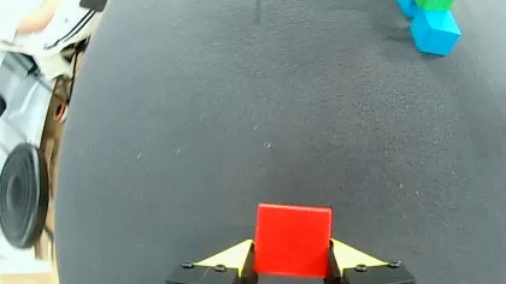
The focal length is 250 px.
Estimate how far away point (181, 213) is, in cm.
14.7
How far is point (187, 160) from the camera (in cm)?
15.7
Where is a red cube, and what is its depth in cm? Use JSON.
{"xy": [293, 237], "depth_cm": 10.0}
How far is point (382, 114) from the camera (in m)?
0.167
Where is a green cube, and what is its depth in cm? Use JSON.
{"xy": [431, 0], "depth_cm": 14.9}
